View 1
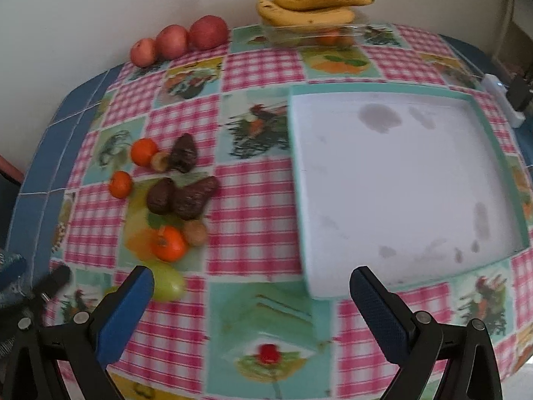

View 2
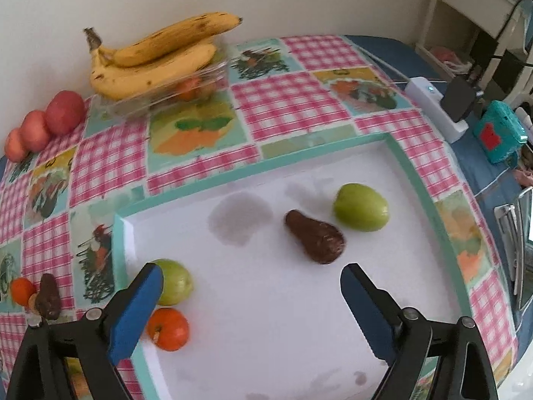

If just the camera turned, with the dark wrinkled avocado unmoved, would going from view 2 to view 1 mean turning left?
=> no
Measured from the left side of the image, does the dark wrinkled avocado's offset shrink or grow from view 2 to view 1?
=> shrink
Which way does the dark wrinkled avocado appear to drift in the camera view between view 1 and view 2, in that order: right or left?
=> right
